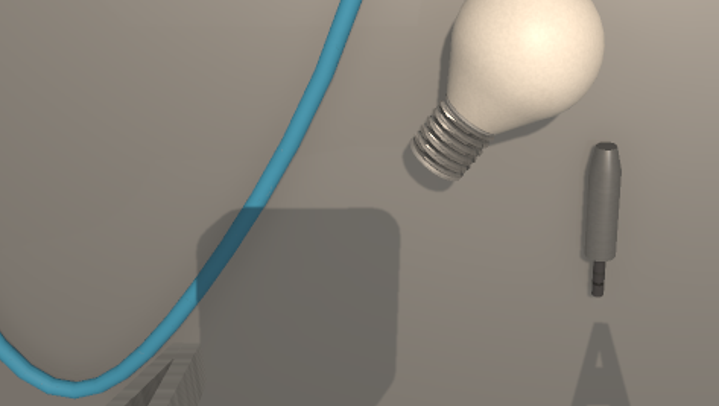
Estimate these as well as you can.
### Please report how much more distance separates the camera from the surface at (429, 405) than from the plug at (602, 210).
50 mm

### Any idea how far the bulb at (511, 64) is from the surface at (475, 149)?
32 mm

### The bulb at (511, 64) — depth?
187 mm

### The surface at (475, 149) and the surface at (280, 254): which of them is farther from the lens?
the surface at (280, 254)

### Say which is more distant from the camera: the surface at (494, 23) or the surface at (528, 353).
the surface at (528, 353)

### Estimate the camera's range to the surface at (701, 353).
256 mm

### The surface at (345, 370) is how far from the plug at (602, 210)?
100 mm

